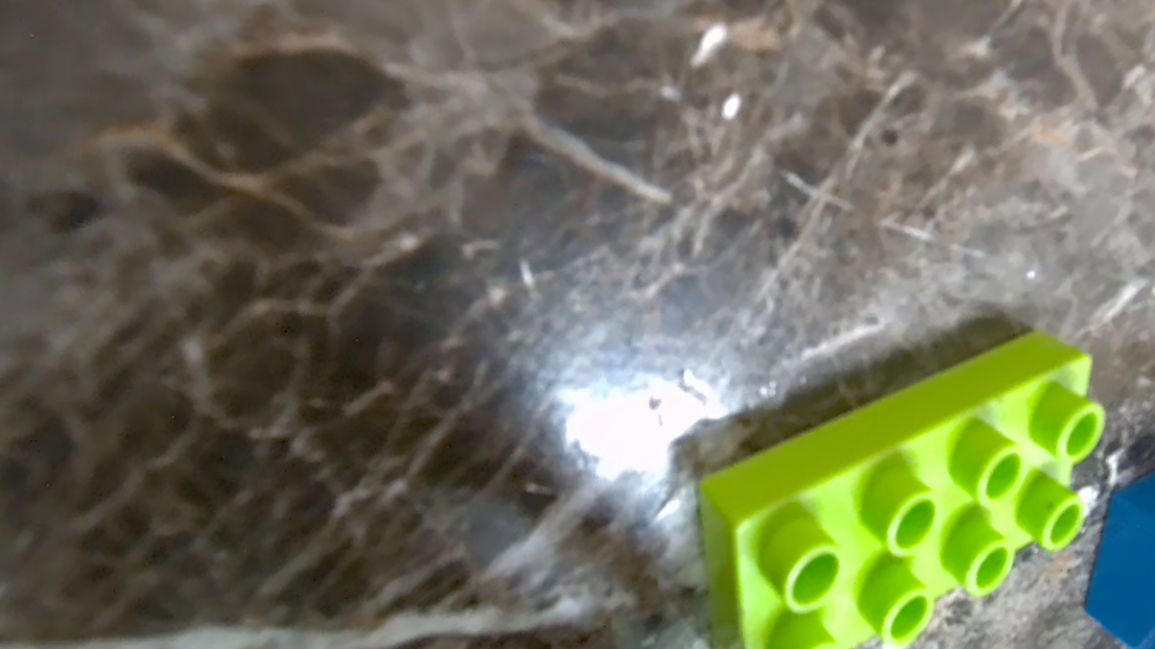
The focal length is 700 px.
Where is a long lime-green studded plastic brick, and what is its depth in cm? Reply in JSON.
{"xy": [889, 508], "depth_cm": 9.0}
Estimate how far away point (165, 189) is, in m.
0.055
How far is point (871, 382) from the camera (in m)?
0.100
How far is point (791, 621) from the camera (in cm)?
9.2
